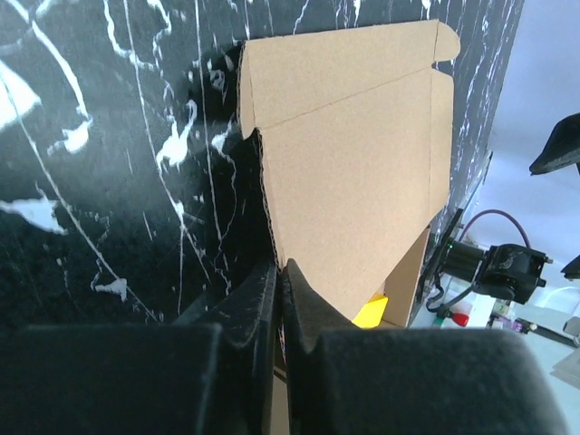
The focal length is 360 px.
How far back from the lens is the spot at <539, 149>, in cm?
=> Approx. 70.4 centimeters
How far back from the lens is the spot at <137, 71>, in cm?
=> Approx. 9.3 centimeters
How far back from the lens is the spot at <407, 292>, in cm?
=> Approx. 35.5 centimeters
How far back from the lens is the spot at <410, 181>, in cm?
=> Approx. 27.9 centimeters
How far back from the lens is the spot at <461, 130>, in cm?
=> Approx. 45.5 centimeters
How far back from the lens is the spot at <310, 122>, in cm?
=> Approx. 15.7 centimeters
